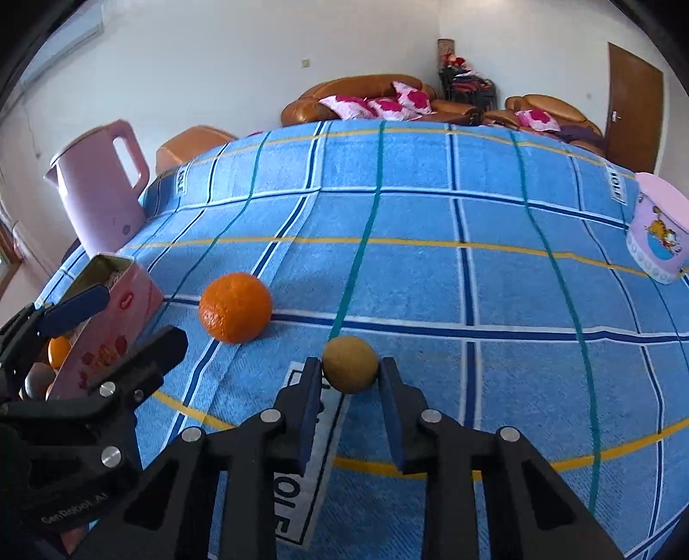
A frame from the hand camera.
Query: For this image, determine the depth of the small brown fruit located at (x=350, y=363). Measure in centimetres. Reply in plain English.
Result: Seen from the camera, the small brown fruit located at (x=350, y=363) lies at a depth of 11 centimetres.
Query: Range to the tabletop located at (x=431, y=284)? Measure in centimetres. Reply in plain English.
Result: In this image, the depth of the tabletop located at (x=431, y=284) is roughly 17 centimetres.
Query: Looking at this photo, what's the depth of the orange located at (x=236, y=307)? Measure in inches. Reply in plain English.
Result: The orange located at (x=236, y=307) appears at a camera distance of 5 inches.
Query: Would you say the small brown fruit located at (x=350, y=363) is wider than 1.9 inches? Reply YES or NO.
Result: NO
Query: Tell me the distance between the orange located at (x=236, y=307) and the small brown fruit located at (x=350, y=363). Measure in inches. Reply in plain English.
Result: The real-world distance between the orange located at (x=236, y=307) and the small brown fruit located at (x=350, y=363) is approximately 3 inches.
